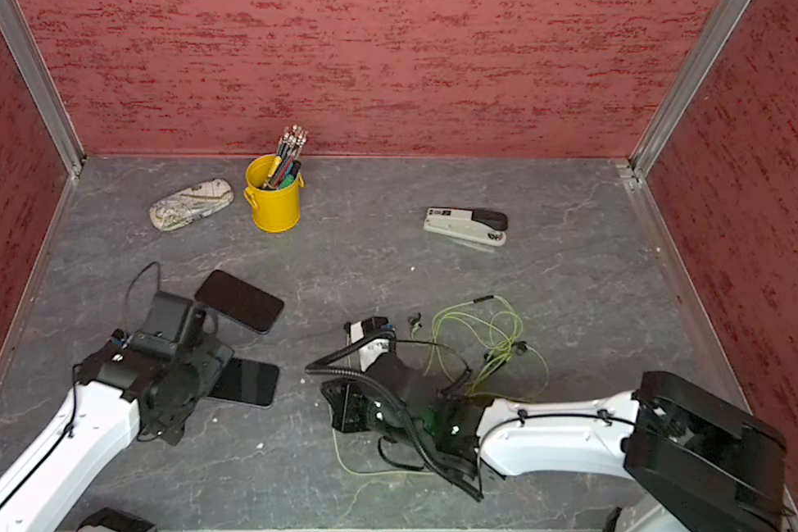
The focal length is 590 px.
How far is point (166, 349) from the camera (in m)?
0.644
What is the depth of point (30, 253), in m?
1.120
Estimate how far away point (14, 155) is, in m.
1.049
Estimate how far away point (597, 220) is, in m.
1.153
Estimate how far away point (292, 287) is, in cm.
104.6
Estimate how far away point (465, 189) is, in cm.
119.9
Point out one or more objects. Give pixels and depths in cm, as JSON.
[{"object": "white black stapler", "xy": [474, 225], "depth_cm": 108.8}, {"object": "patterned pencil pouch", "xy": [199, 199], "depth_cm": 112.6}, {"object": "pens in cup", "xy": [283, 170], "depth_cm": 104.9}, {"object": "yellow pen cup", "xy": [274, 211], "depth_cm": 108.6}]
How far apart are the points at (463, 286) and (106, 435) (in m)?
0.688
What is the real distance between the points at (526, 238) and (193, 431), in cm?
67.4
